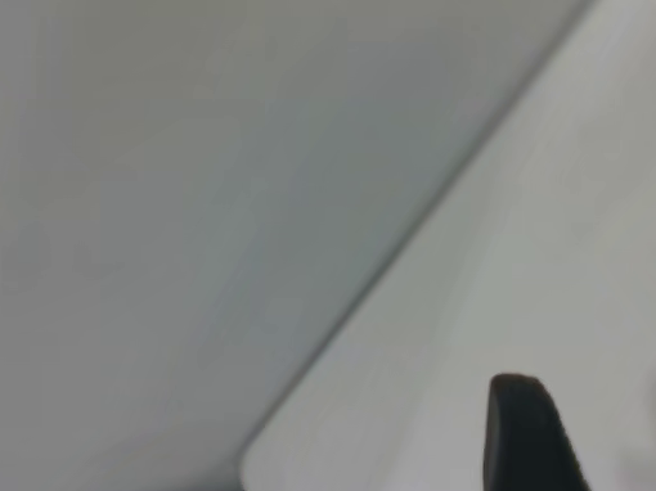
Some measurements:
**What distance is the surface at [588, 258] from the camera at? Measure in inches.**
Roughly 18.6in.

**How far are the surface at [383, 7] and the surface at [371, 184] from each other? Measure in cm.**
Around 12.8cm, point to point.

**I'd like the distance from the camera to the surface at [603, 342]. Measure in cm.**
It's roughly 46.1cm from the lens.

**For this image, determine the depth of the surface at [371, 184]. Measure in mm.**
Roughly 491mm from the viewpoint.

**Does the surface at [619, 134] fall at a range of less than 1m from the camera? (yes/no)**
Yes

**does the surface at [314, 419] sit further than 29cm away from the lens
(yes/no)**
Yes

